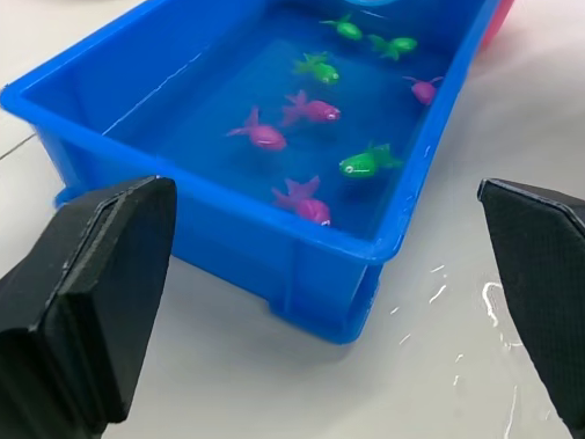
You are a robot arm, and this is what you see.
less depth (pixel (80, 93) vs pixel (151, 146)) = Pixel (80, 93)
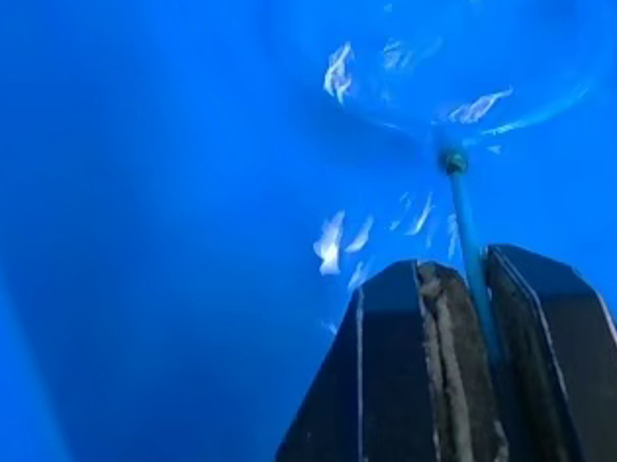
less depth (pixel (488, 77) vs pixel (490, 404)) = Pixel (490, 404)
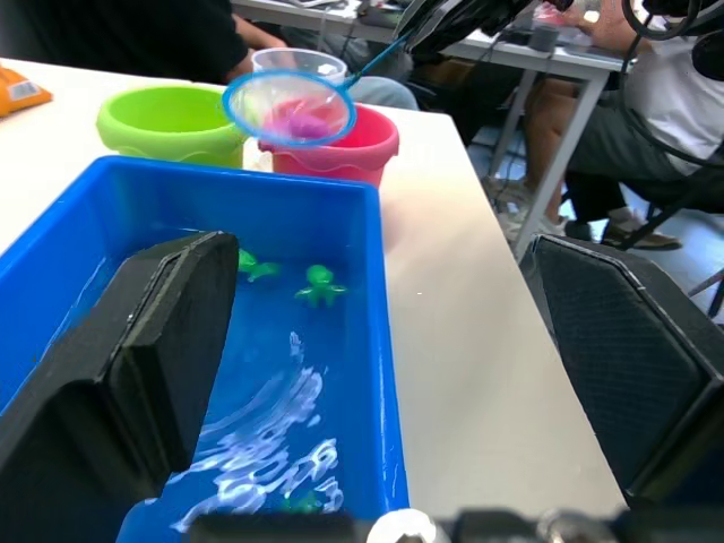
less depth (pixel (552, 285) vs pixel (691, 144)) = Pixel (552, 285)
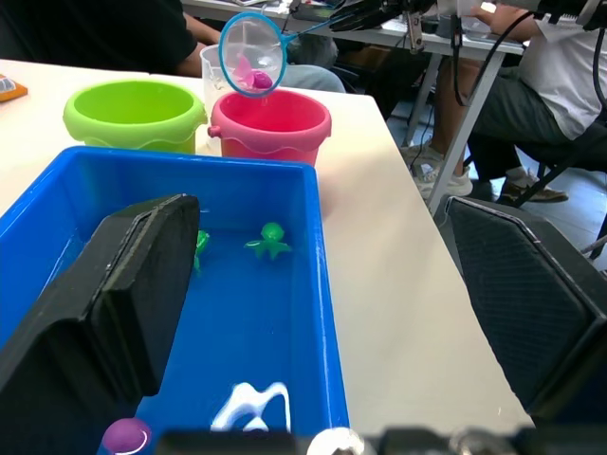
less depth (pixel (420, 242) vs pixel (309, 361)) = Pixel (309, 361)
